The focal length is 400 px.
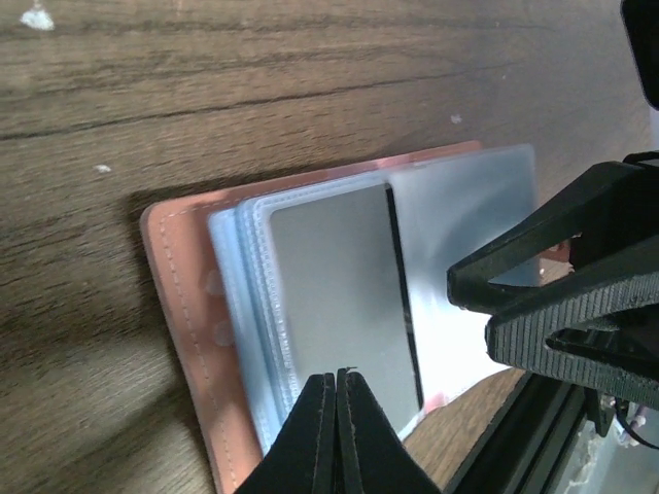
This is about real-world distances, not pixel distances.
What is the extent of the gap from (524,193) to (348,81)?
0.361 feet

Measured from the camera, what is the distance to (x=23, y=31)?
0.256ft

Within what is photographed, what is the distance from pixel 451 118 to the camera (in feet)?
0.607

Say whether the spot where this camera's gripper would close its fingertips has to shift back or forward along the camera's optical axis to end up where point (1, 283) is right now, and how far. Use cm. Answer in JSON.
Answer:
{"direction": "back", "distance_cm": 1.9}

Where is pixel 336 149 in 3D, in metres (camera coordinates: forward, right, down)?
(0.136, 0.001, -0.034)

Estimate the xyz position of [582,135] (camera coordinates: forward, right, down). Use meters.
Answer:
(0.317, 0.198, -0.092)

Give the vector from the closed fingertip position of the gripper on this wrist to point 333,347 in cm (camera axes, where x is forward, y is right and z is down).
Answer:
(2.3, -0.1, -0.6)

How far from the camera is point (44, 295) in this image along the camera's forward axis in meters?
0.081

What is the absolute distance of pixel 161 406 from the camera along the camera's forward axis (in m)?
0.097

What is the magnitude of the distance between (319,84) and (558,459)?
11.72 inches

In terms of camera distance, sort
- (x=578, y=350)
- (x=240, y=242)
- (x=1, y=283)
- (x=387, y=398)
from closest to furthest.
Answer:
(x=1, y=283) → (x=240, y=242) → (x=578, y=350) → (x=387, y=398)

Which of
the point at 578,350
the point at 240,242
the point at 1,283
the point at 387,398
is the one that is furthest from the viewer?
the point at 387,398

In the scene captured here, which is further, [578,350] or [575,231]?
[575,231]

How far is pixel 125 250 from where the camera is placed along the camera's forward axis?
0.298 feet

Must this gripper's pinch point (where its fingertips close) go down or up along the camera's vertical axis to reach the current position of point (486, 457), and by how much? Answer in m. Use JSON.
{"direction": "down", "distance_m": 0.079}

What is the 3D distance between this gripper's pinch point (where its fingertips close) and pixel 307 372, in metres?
0.019

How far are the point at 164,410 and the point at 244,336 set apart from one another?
26 mm

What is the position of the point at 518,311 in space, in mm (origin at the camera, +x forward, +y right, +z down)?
(113, 52, 17)

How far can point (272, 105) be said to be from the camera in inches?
4.63

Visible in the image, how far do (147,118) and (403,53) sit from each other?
108 millimetres

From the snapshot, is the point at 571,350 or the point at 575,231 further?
the point at 575,231

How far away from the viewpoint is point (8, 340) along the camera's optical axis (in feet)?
0.252

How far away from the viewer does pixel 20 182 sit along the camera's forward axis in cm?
7.8

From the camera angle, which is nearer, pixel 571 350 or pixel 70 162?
pixel 70 162

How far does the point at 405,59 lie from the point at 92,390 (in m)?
0.153

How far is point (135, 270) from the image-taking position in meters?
0.093

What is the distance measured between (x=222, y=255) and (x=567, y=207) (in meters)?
0.120
